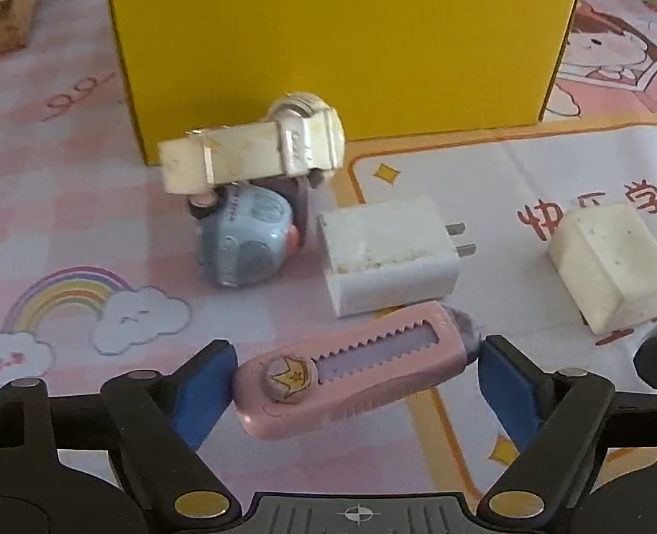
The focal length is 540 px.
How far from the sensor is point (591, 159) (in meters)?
0.291

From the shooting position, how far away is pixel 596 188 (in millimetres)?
275

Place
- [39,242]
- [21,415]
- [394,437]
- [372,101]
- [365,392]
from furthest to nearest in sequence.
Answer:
[372,101] → [39,242] → [394,437] → [365,392] → [21,415]

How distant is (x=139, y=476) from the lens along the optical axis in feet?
0.229

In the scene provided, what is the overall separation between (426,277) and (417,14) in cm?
12.6

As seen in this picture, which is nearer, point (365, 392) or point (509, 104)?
point (365, 392)

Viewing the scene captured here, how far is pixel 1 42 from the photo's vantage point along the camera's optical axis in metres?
0.350

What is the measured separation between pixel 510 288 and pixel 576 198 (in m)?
0.080

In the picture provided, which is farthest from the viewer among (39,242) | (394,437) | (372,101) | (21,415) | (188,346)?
(372,101)

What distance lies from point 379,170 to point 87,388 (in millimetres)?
178

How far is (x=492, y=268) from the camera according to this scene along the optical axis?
0.239 metres

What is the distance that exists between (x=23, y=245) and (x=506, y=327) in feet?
0.762

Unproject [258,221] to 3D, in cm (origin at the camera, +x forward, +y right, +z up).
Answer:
(20.6, -2.7, 1.7)

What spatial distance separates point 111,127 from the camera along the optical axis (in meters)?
0.298

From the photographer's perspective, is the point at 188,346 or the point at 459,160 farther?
the point at 459,160

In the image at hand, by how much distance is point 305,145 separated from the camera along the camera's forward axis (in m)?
0.212

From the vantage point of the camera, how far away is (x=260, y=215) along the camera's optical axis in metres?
0.207

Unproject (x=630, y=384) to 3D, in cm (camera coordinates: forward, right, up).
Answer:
(19.9, 12.6, -5.3)

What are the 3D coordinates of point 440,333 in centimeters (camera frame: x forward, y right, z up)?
(14.8, 3.1, -1.9)

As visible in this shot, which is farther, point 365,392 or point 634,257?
point 634,257

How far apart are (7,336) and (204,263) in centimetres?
10.0

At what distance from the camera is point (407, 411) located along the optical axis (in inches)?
7.71
